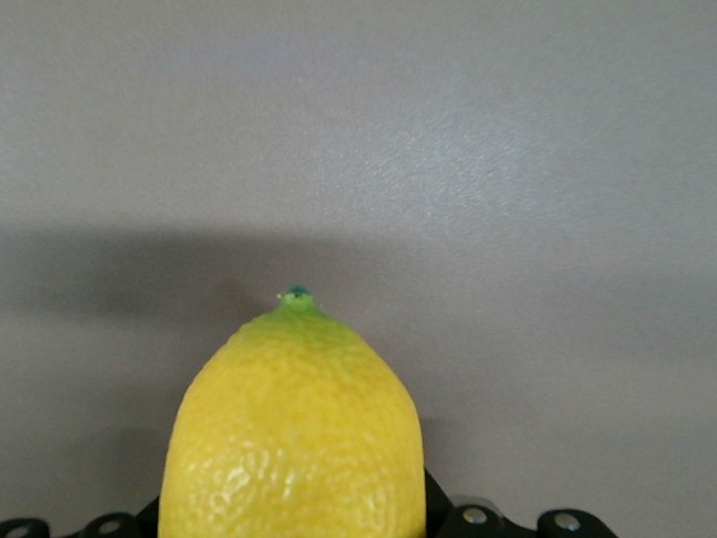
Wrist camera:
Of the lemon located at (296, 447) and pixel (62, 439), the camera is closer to the lemon located at (296, 447).
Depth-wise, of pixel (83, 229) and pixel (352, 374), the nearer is pixel (352, 374).
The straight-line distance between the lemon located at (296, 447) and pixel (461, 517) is 0.043 m.
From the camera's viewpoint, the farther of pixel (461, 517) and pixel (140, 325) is pixel (140, 325).
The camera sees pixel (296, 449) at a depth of 0.092 m.
